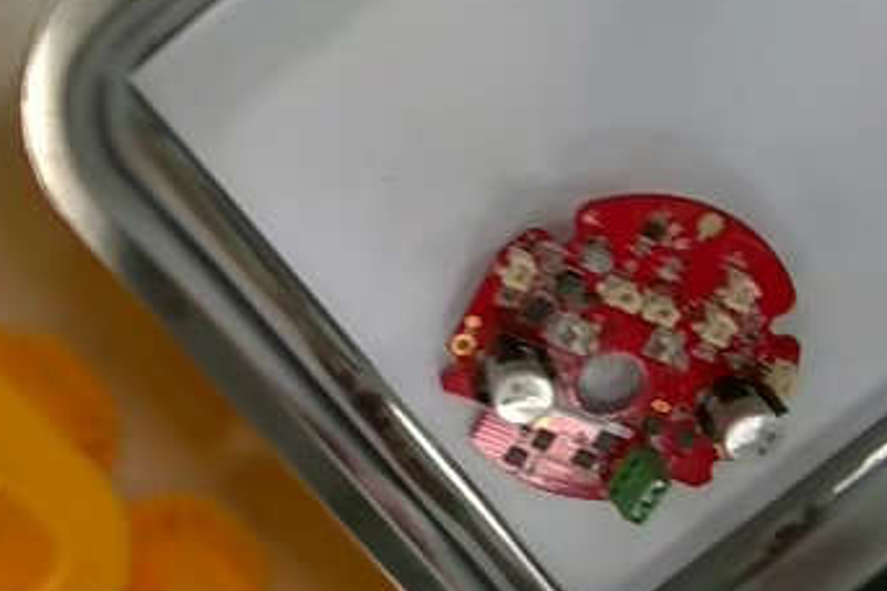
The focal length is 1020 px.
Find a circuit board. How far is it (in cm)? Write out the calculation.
Location: (644, 348)
Edge pixels: (477, 293), (784, 403)
Span in pixels = sqrt((784 - 477)^2 + (403 - 293)^2) = 326 px
Real span: about 8.6 cm
Depth = focal length * real span / span in pixels = 1020 * 8.6 / 326 = 26.9 cm
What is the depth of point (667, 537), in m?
0.30
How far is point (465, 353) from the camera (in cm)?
26.7
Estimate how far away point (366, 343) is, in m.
0.27
